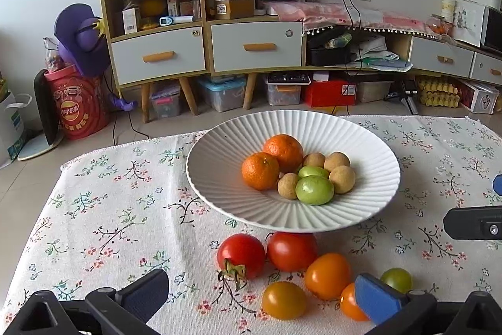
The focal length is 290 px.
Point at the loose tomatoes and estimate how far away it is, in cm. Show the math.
Position in the image: (241, 256)
Endpoints: (219, 246), (264, 263)
Span in the image = sqrt((264 - 219)^2 + (263 - 246)^2) = 48 px
Physical span ≈ 3.6 cm
Depth = focal length * physical span / span in the image = 290 * 3.6 / 48 = 21.8 cm
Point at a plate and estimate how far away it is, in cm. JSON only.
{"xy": [211, 188], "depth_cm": 25.2}
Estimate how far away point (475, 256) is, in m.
0.229
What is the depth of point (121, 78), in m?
0.967
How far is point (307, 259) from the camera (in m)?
0.212
